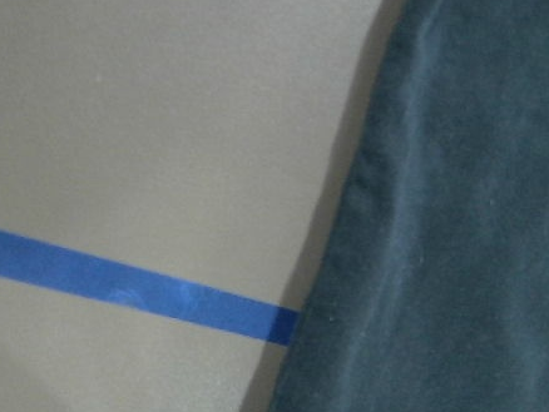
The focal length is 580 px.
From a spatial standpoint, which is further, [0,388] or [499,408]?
[499,408]

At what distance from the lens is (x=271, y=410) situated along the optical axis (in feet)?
0.507

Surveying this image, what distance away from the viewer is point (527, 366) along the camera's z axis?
0.596ft

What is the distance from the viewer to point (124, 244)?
0.434 feet

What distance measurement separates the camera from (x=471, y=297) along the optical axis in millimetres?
167

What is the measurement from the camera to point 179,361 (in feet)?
0.476

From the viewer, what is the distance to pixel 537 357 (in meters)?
0.182

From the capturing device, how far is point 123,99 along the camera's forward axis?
124mm

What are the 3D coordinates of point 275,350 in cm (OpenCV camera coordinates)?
(0.0, 3.9, 15.4)

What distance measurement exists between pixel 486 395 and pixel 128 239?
0.397 ft

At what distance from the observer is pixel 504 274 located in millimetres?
170

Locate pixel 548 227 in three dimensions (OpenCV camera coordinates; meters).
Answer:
(0.081, 0.006, 0.171)

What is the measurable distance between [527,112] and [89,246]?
117 mm

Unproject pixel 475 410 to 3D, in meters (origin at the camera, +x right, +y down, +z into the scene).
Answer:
(0.063, 0.064, 0.178)

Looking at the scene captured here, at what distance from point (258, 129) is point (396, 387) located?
3.39 inches

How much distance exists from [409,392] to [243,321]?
58 mm

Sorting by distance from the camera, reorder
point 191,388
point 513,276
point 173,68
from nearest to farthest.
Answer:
point 173,68 → point 191,388 → point 513,276

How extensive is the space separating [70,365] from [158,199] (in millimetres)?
44

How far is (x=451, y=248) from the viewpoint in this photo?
6.31 inches

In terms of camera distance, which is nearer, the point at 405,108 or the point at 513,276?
the point at 405,108

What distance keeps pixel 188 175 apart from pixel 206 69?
0.077 feet

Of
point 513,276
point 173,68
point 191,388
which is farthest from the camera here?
point 513,276
